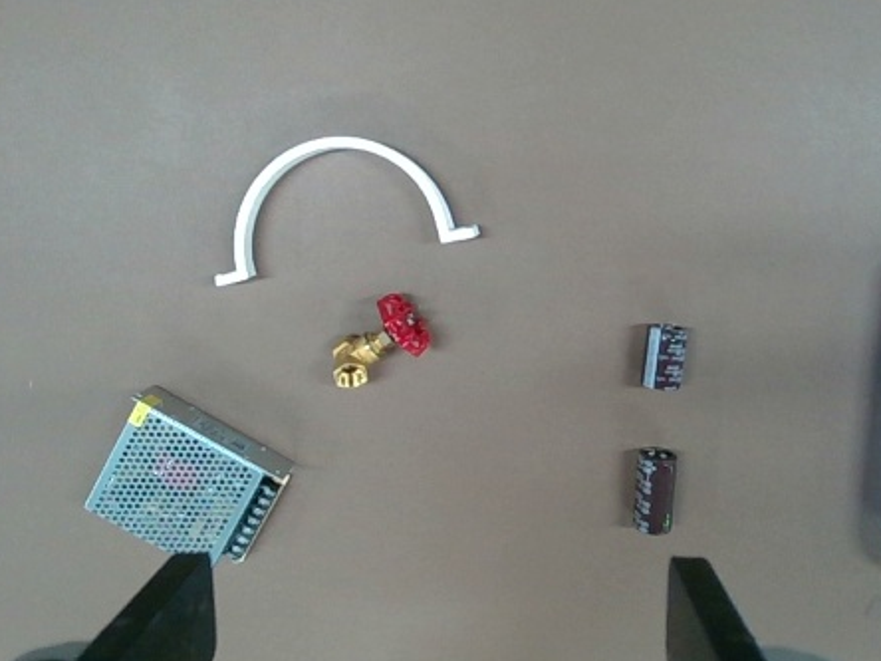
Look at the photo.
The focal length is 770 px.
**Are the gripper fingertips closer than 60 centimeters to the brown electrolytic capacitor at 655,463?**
Yep.

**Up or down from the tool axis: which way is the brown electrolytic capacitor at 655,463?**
Down.

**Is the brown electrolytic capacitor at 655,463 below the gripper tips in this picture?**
Nope.

